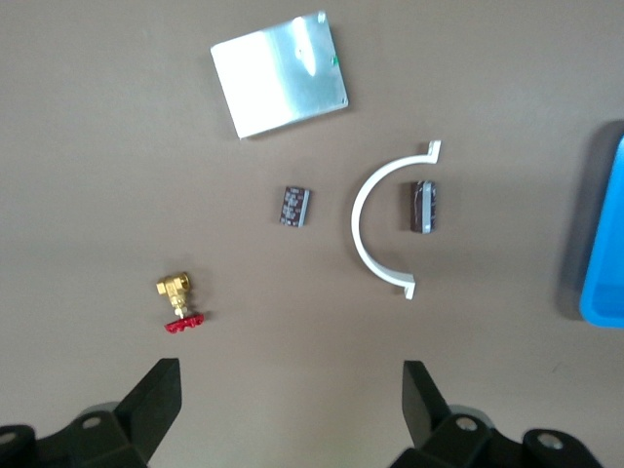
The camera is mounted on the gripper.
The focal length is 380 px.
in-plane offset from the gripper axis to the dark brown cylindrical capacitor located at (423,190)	right by 13.8 centimeters, up by 9.3 centimeters
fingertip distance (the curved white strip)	34.3 centimeters
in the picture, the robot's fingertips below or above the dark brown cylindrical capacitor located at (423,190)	below
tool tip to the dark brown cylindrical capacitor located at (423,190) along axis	29.3 centimeters
